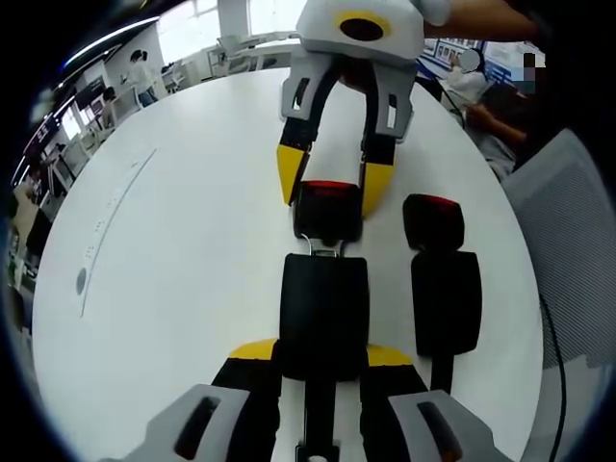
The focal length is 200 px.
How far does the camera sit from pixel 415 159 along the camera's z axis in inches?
8.49

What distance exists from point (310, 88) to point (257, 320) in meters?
0.18

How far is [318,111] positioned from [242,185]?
10.4 centimetres

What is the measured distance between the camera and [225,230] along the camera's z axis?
0.544 ft

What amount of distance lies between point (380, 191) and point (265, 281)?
0.374 feet

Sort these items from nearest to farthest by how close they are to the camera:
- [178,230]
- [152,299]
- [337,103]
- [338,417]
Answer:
[338,417] → [152,299] → [178,230] → [337,103]

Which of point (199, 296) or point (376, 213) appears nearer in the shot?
point (199, 296)

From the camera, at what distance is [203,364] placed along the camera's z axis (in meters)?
0.12

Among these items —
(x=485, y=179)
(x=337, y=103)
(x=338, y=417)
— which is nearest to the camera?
(x=338, y=417)

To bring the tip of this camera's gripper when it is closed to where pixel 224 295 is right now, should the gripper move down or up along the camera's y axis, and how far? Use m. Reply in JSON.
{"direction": "up", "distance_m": 0.020}

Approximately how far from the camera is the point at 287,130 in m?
0.14

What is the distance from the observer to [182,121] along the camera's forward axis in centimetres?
28.5

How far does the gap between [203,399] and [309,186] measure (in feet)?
0.50

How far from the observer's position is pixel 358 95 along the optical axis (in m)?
0.31

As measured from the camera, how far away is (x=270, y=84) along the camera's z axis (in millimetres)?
348

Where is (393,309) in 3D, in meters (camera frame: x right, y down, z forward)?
(0.056, 0.047, 0.137)

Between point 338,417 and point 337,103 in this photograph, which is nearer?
point 338,417

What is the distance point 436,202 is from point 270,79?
0.49m

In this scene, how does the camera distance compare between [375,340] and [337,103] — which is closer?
[375,340]

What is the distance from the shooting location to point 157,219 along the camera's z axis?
6.79 inches

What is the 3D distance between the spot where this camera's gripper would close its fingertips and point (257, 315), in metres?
0.05

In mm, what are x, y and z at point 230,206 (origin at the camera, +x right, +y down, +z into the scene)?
(-82, -37, 178)

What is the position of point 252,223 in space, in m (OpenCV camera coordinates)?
(-0.056, -0.019, 0.169)

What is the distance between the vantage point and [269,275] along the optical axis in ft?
0.49

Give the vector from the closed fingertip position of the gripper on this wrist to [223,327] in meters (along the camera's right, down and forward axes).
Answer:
(-0.072, 0.001, 0.014)

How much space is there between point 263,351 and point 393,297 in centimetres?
9.9

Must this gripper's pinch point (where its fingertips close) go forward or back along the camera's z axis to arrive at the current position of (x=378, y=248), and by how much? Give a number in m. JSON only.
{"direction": "forward", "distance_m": 0.044}
